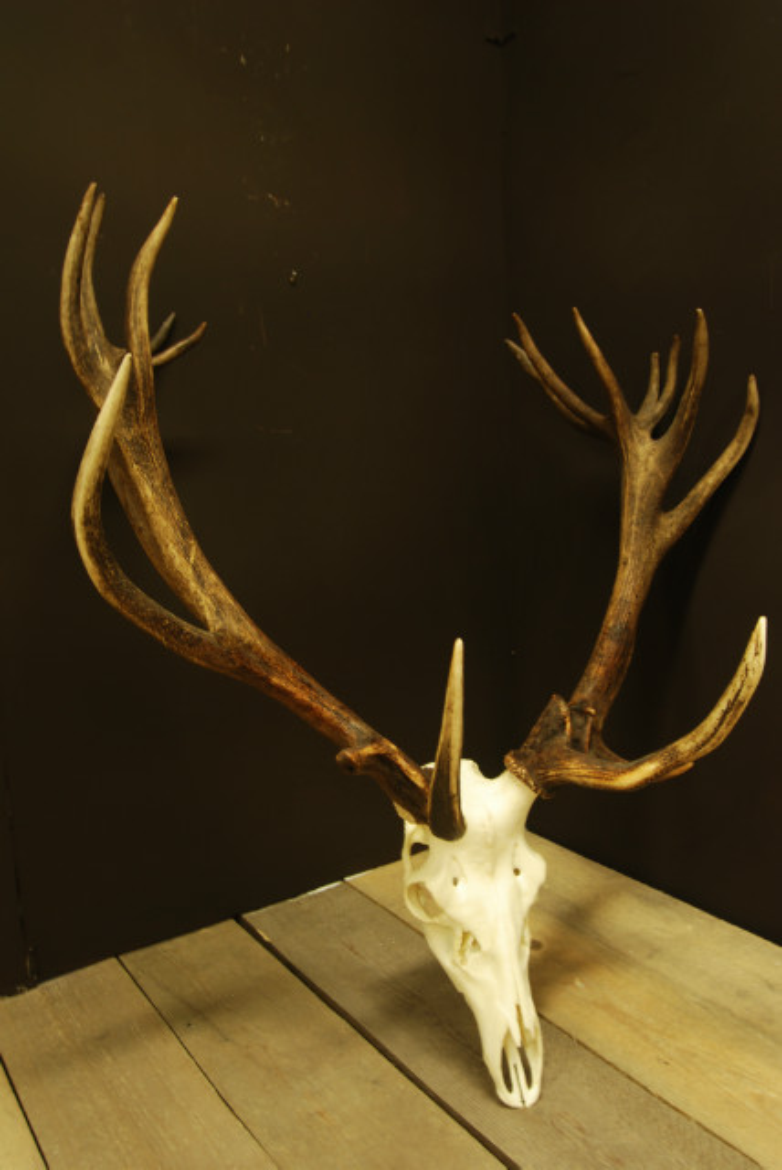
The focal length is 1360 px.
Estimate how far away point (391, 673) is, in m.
2.146
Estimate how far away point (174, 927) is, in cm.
194.5
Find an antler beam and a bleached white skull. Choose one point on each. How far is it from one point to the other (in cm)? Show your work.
Antler beam: at (638, 565), depth ≈ 179.0 cm
Bleached white skull: at (486, 922), depth ≈ 152.5 cm
Offset across the image ≈ 45.9 cm
Depth offset = 179.0 − 152.5 = 26.5 cm
Straight-line distance = √(offset across the image² + depth offset²) = √(45.9² + 26.5²) = 53.0 cm
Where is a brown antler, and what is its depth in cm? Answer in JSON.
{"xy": [181, 547], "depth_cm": 154.1}
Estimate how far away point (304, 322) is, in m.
2.002
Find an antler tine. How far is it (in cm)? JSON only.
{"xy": [105, 554], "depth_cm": 141.8}
